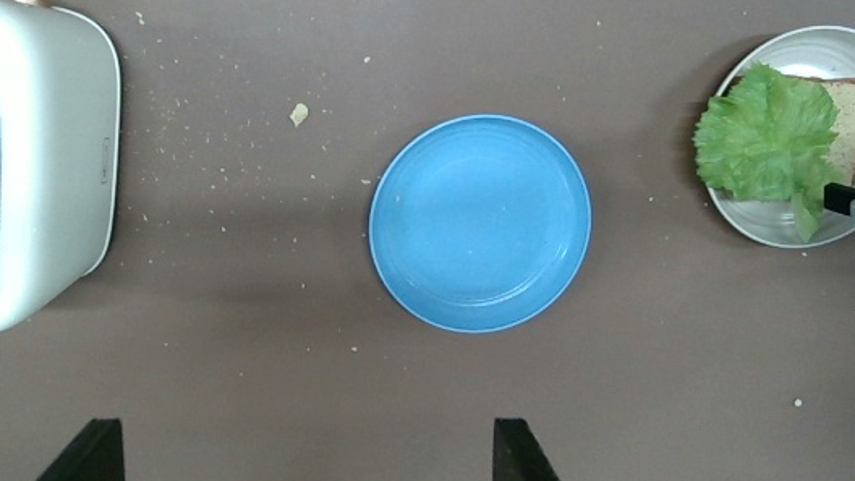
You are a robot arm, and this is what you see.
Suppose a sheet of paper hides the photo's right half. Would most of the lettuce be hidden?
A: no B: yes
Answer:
B
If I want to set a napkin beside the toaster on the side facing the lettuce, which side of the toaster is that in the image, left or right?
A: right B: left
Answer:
A
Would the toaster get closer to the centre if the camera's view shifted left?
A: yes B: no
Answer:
A
